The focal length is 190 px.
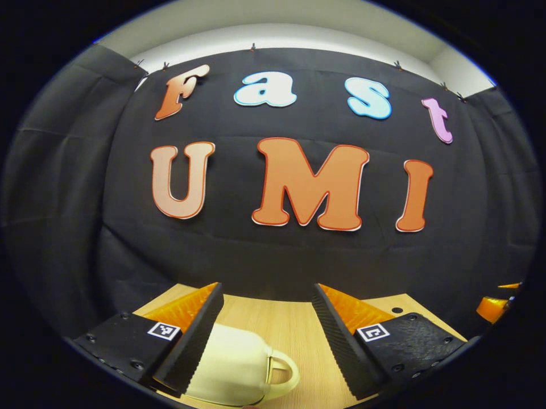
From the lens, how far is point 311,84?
1.062 feet

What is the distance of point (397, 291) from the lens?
0.955ft

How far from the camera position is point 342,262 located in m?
0.35

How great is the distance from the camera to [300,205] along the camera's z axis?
0.38 m

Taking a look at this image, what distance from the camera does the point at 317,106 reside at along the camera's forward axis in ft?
1.07

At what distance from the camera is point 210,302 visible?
11.9 centimetres

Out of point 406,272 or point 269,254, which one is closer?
point 406,272

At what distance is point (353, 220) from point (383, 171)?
123 mm

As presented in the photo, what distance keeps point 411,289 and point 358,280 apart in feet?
0.46

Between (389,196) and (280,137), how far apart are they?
0.26 metres

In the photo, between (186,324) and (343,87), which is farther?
(343,87)

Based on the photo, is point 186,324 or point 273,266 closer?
point 186,324

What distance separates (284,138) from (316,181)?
4.93 inches

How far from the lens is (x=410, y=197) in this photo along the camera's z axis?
10.60 inches

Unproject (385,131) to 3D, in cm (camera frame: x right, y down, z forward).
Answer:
(21.4, -15.8, 27.0)

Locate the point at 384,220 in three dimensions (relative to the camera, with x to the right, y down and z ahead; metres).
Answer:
(0.213, 0.033, 0.299)

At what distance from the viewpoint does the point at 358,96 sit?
28.3 centimetres

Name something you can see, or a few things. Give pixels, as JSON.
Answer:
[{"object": "wooden table", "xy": [298, 329]}]
